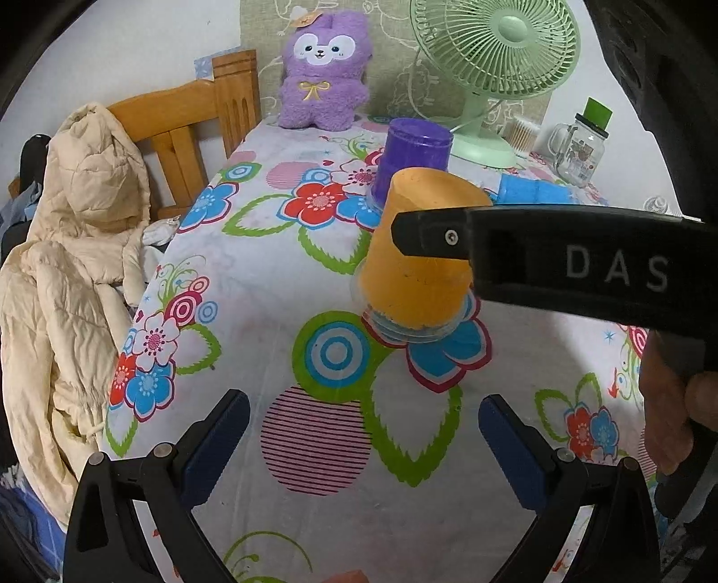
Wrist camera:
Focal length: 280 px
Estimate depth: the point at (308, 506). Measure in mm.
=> 110 mm
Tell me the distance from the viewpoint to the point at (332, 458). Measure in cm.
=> 12.5 cm
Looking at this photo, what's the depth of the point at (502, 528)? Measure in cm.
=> 10.3 cm
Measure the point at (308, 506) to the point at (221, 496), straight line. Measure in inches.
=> 1.8 in
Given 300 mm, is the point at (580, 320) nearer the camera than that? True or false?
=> true
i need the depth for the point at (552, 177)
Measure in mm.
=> 364 mm
